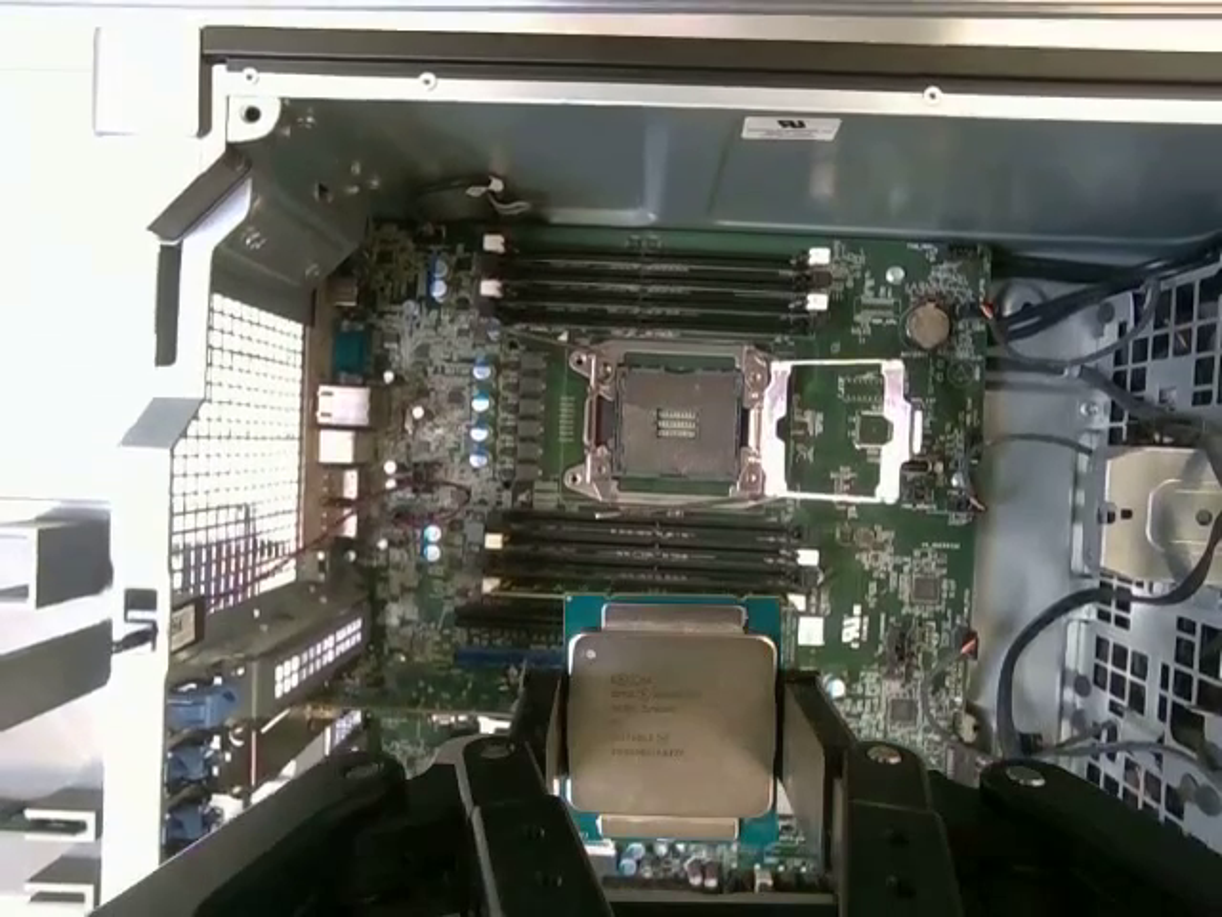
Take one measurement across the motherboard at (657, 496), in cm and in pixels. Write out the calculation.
Actual size: about 29.5 cm
Edges: (337, 496), (972, 496)
Size in pixels = 972 - 337 = 635 px
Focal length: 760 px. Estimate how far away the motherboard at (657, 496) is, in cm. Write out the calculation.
Depth = focal length * actual size / size in pixels = 760 * 29.5 / 635 = 35.3 cm
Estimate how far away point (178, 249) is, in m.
0.227
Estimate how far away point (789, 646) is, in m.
0.360
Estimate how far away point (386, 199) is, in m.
0.330
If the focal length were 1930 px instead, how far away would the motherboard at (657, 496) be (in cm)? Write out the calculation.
Depth = focal length * actual size / size in pixels = 1930 * 29.5 / 635 = 89.7 cm
